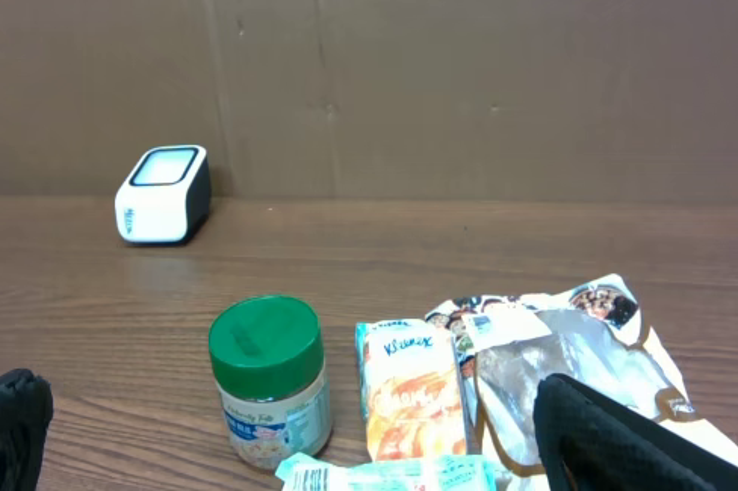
To be level with the green-lidded jar @ (266, 352), the gripper must still advance 13.7 centimeters.
Measured sideways from the fingers, the position of the green-lidded jar @ (266, 352) is 1.9 centimeters to the left.
